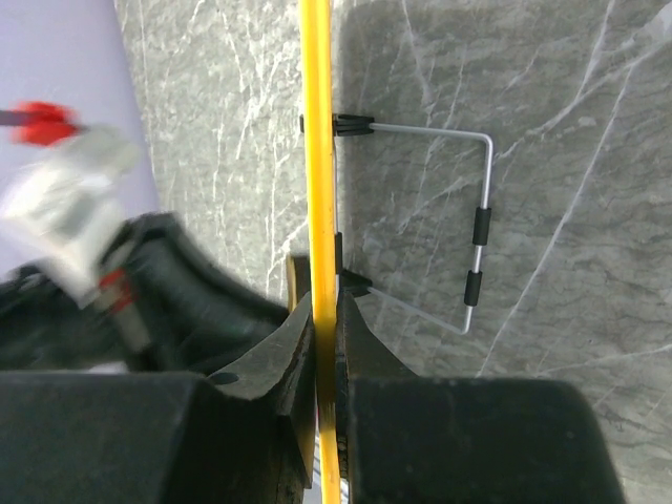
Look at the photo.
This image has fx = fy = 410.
Q: What's the distance to the spot at (x=460, y=124) from the camera position? Report lengths in millimetres.
A: 287
Q: Checking: how far is the spot at (x=248, y=425) from my camera right now? Report lengths in millimetres.
A: 49
Q: How much larger is the depth of the spot at (x=67, y=89) than that of the spot at (x=597, y=28)? Report lengths in millimetres.
A: 445
Q: the depth at the spot at (x=452, y=279)? Report lengths in millimetres.
A: 329
Q: How far from the camera would you say the spot at (x=401, y=106) is? Report lengths in millimetres.
A: 317
Q: How far off is the spot at (x=416, y=261) from whoever took this picture? Report lengths in millimetres.
A: 351
